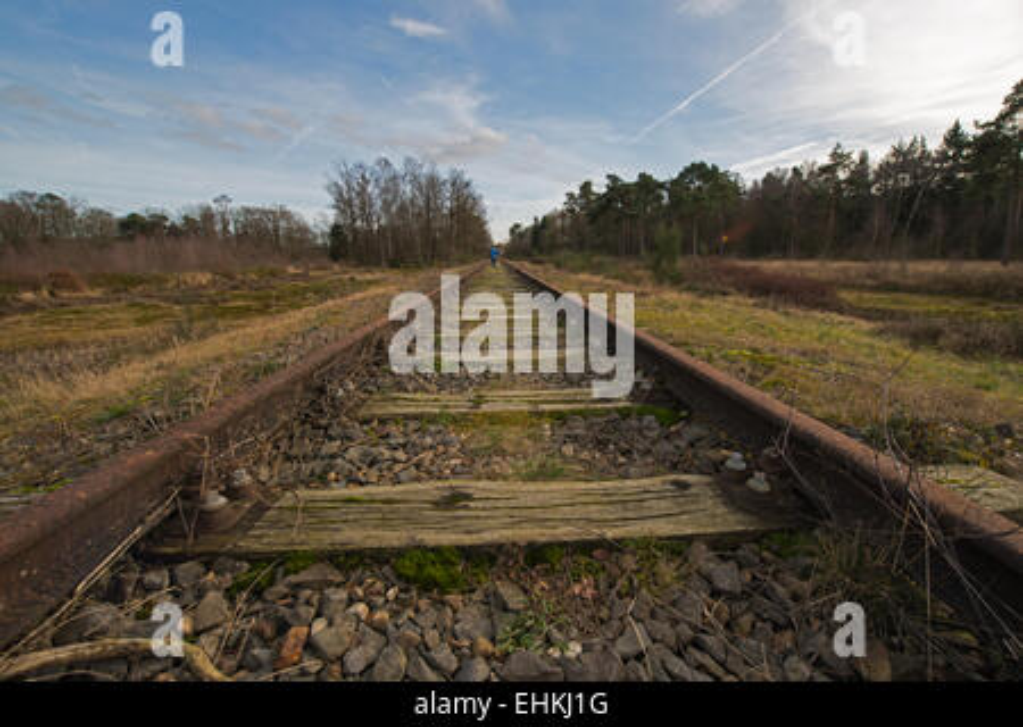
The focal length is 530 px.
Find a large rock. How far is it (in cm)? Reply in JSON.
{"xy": [89, 623], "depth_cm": 84.6}
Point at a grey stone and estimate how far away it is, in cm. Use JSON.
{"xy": [530, 669], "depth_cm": 79.0}
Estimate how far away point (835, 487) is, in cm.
110.6
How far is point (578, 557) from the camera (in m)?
1.029
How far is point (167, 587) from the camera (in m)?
0.948
